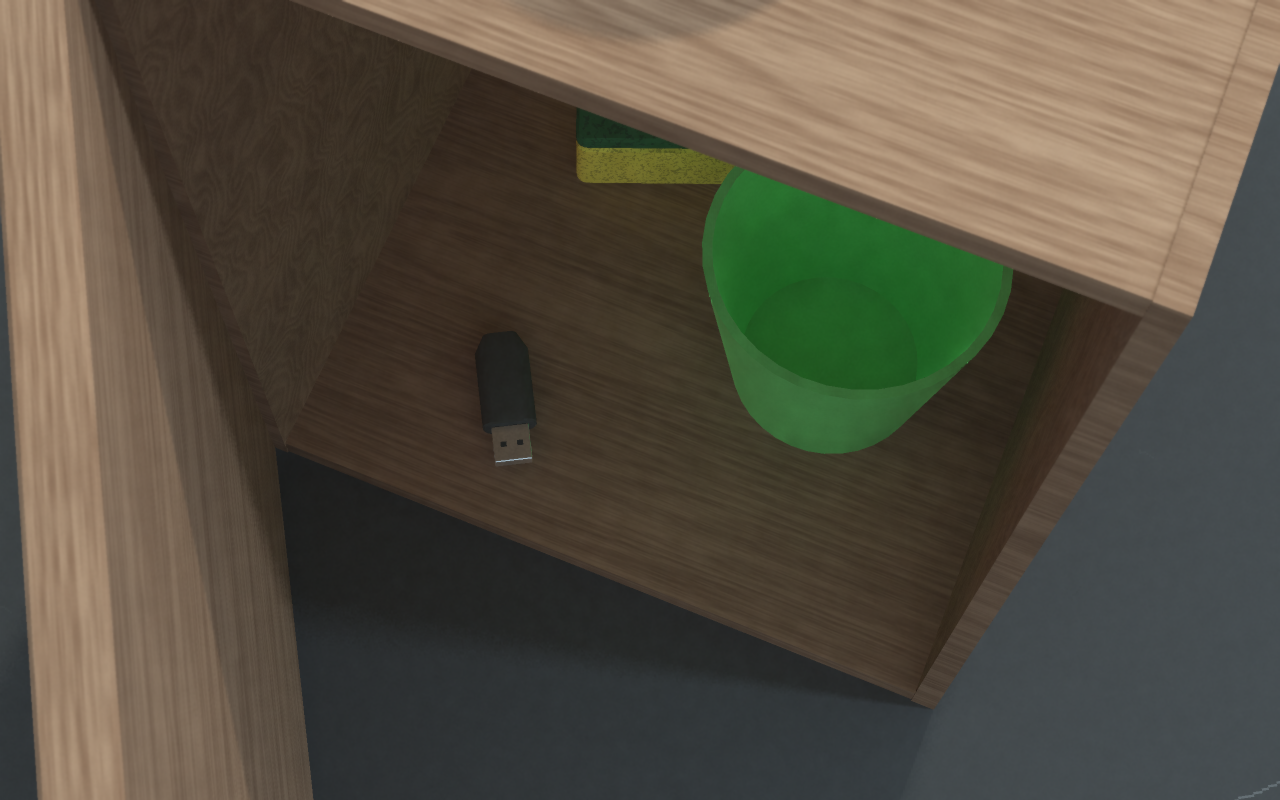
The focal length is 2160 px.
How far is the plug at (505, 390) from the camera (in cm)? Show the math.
Real size ~ 4.4 cm
Edge pixels: (499, 332), (513, 463)
Apparent size = sqrt((513 - 499)**2 + (463 - 332)**2) = 132 px
Distance = focal length * real size / apparent size = 2160 * 4.4 / 132 = 72.0 cm
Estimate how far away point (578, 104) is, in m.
0.404
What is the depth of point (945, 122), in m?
0.397
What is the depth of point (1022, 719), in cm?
67.3
